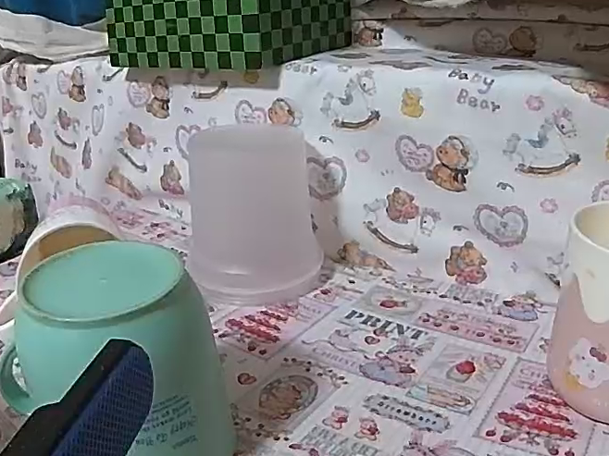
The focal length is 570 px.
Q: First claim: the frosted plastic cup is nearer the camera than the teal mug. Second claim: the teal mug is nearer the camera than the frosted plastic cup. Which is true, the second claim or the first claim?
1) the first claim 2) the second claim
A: 2
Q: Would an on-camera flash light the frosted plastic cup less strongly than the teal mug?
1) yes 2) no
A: 1
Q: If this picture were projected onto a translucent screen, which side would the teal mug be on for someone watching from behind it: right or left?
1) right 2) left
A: 1
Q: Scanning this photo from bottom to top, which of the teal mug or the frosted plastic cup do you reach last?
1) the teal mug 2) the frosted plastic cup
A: 2
